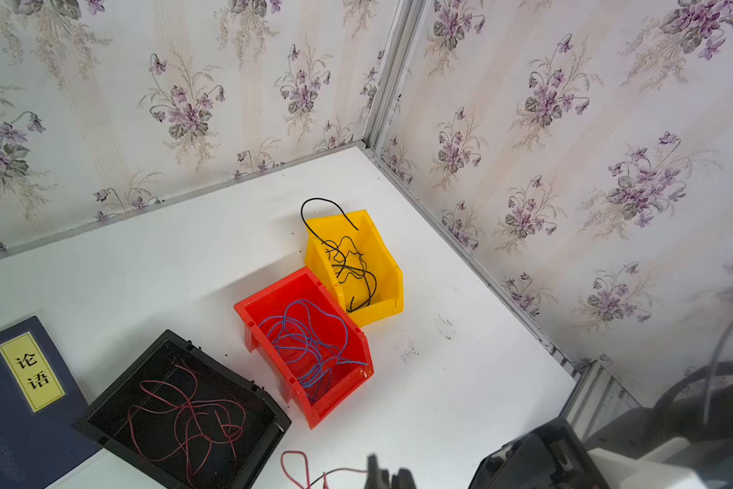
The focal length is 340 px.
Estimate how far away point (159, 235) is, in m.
0.54
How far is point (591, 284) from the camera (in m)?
0.69
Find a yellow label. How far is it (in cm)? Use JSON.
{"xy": [19, 351], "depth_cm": 39.7}
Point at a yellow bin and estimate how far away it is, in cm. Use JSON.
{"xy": [334, 227], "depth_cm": 58.6}
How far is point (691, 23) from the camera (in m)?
0.46
